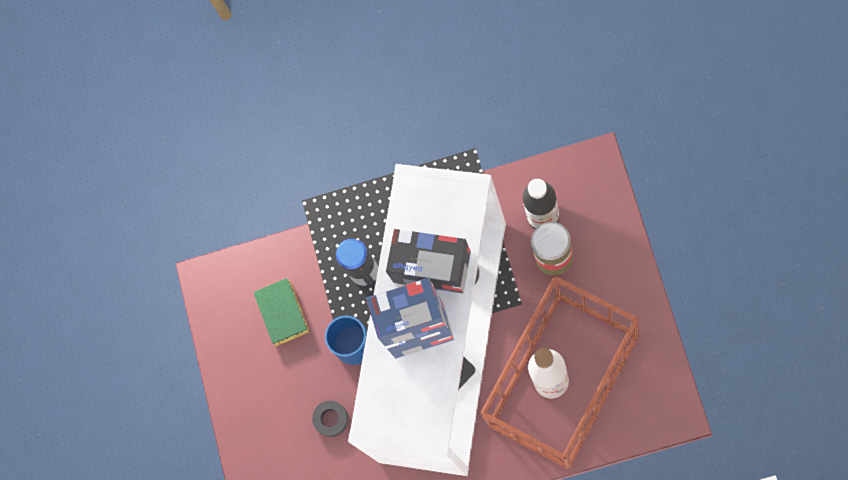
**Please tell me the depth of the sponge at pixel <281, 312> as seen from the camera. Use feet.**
8.7

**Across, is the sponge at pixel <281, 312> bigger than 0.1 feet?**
yes

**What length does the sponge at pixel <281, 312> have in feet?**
0.3

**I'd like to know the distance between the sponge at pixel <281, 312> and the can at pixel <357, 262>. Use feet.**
0.7

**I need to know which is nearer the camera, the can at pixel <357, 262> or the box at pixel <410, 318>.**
box

